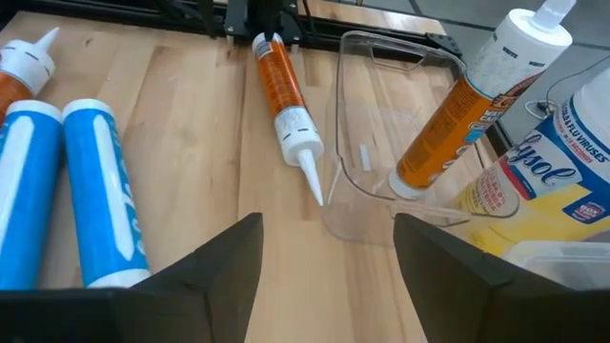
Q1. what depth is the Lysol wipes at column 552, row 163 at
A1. 0.255 m

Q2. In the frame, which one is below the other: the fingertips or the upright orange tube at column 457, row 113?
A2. the fingertips

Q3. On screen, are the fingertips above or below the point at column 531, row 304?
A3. above

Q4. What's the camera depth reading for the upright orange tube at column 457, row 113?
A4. 0.279 m

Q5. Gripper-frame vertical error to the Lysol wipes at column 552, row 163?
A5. down: 0.026 m

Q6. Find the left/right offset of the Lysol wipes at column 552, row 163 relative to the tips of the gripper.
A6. right: 0.198 m

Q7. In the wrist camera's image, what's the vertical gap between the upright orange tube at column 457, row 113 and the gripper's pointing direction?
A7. up: 0.008 m

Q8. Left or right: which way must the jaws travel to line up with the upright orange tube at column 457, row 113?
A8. right

